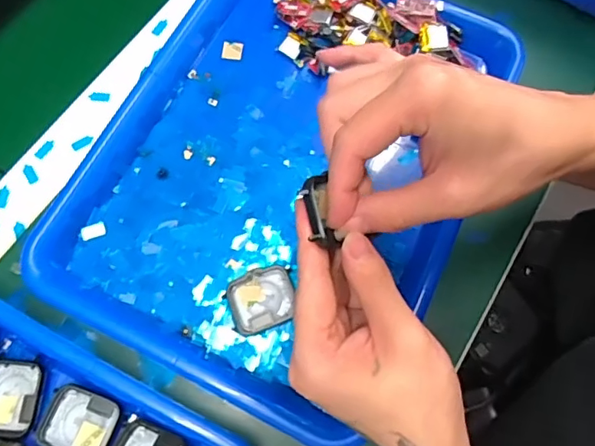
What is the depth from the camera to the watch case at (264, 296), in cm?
33.2
